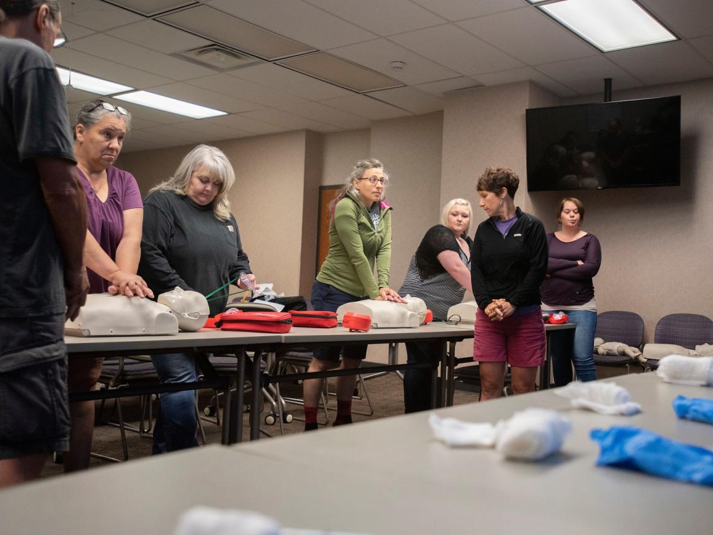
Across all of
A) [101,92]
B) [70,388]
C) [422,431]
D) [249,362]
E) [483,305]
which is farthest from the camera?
[101,92]

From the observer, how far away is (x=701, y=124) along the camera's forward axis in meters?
5.70

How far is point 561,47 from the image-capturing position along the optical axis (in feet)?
16.8

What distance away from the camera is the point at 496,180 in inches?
122

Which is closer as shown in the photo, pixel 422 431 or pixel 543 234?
pixel 422 431

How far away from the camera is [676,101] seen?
213 inches

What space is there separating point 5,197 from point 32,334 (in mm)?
277

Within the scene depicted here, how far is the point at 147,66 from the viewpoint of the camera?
19.7ft

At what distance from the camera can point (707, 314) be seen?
5649 millimetres

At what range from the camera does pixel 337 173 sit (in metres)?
8.27

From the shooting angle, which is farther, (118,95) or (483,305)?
(118,95)

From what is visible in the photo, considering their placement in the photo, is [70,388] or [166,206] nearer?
[70,388]

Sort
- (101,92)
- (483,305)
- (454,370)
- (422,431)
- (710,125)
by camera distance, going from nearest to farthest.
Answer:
1. (422,431)
2. (483,305)
3. (454,370)
4. (710,125)
5. (101,92)

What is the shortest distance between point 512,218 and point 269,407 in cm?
267

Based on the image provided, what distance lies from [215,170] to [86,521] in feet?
7.29

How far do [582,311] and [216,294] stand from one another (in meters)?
2.62

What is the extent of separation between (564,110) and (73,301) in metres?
5.08

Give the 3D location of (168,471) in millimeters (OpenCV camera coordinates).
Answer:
(-183, 199, 676)

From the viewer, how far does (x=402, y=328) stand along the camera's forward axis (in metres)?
3.19

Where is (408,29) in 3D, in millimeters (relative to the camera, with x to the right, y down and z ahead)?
(373, -1704, 4923)

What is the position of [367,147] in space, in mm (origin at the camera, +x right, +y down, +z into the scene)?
(134, -1405, 8046)

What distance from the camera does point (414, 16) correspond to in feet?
15.3

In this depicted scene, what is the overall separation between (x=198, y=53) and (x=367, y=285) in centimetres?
318
